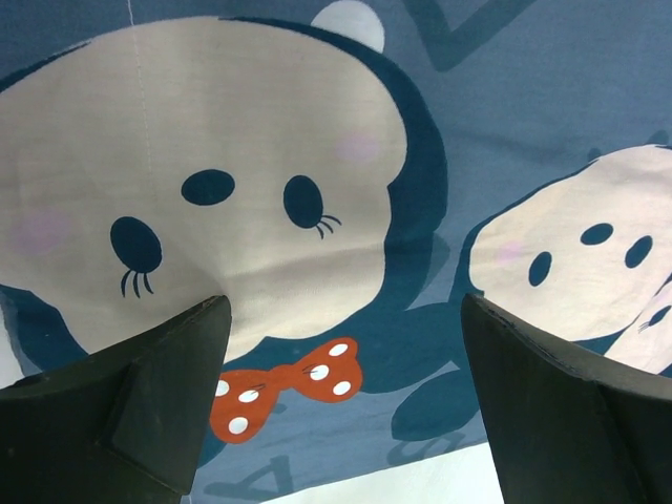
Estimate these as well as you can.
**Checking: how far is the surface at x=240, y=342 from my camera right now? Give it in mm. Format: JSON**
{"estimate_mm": 169}

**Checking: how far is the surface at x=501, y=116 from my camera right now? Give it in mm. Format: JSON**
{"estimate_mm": 144}

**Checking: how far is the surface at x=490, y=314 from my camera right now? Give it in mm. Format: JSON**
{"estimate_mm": 120}

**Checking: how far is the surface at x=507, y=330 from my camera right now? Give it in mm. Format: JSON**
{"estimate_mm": 106}

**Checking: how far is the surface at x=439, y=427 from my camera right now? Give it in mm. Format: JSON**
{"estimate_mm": 272}

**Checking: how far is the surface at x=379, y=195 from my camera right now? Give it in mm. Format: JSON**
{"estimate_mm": 147}

